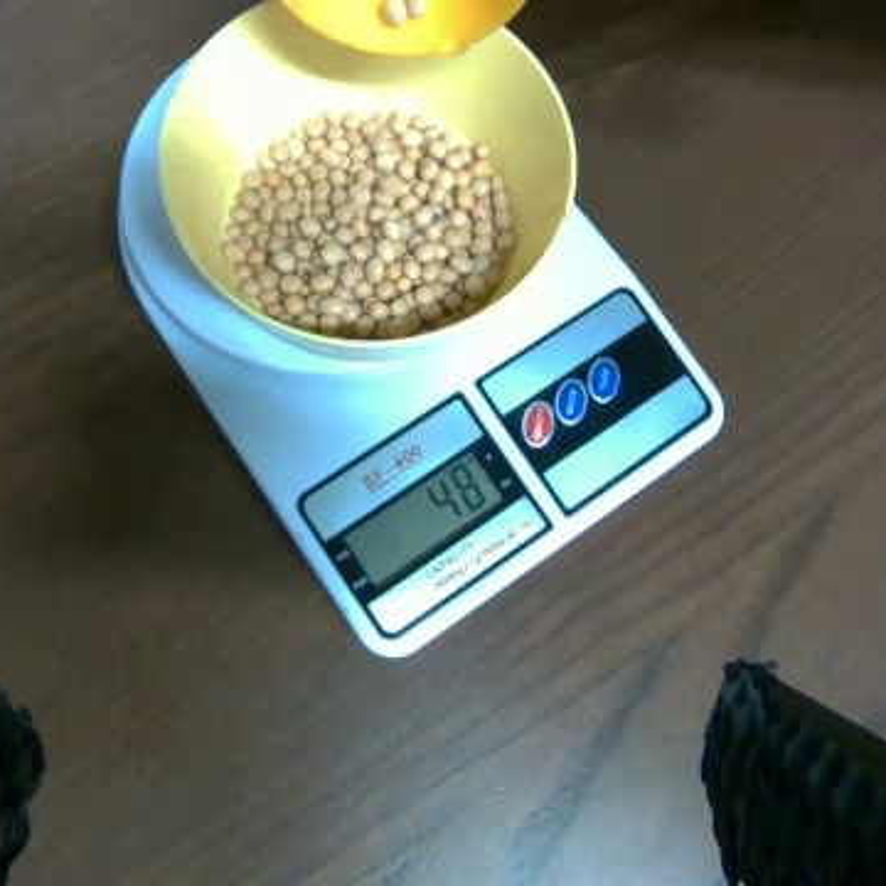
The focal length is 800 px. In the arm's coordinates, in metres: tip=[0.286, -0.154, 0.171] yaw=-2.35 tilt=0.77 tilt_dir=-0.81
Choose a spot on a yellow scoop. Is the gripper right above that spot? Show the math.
Yellow scoop: at (385, 40)
Spot straight below the gripper: (353, 711)
Error right in the picture ≈ 0.005 m
Error up in the picture ≈ 0.179 m
Picture right, in the arm's axes = (cos(yaw), sin(yaw)) = (cos(-2.35), sin(-2.35)) = (-0.703, -0.711)
Picture up, in the arm's axes = (-sin(yaw), cos(yaw)) = (0.711, -0.703)
Move = error right × picture right + error up × picture up = 0.005 × (-0.703, -0.711) + 0.179 × (0.711, -0.703) = (0.124, -0.129) m
New position = tip + move = (0.286, -0.154) + (0.124, -0.129) = (0.410, -0.283) m
Distance to move = √(0.124² + (-0.129)²) = 0.179 m
Lined up (within 0.02 m)? 0.179 ≥ 0.02, so no
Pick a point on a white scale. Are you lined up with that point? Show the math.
White scale: at (441, 458)
Spot straight below the gripper: (353, 711)
Error right in the picture ≈ 0.028 m
Error up in the picture ≈ 0.081 m
Picture right, in the arm's axes = (cos(yaw), sin(yaw)) = (cos(-2.35), sin(-2.35)) = (-0.703, -0.711)
Picture up, in the arm's axes = (-sin(yaw), cos(yaw)) = (0.711, -0.703)
Move = error right × picture right + error up × picture up = 0.028 × (-0.703, -0.711) + 0.081 × (0.711, -0.703) = (0.038, -0.077) m
New position = tip + move = (0.286, -0.154) + (0.038, -0.077) = (0.324, -0.231) m
Distance to move = √(0.038² + (-0.077)²) = 0.086 m
Lined up (within 0.02 m)? 0.086 ≥ 0.02, so no
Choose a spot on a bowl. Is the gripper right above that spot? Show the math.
Bowl: at (271, 75)
Spot straight below the gripper: (353, 711)
Error right in the picture ≈ -0.031 m
Error up in the picture ≈ 0.196 m
Picture right, in the arm's axes = (cos(yaw), sin(yaw)) = (cos(-2.35), sin(-2.35)) = (-0.703, -0.711)
Picture up, in the arm's axes = (-sin(yaw), cos(yaw)) = (0.711, -0.703)
Move = error right × picture right + error up × picture up = -0.031 × (-0.703, -0.711) + 0.196 × (0.711, -0.703) = (0.161, -0.116) m
New position = tip + move = (0.286, -0.154) + (0.161, -0.116) = (0.447, -0.270) m
Distance to move = √(0.161² + (-0.116)²) = 0.198 m
Lined up (within 0.02 m)? 0.198 ≥ 0.02, so no
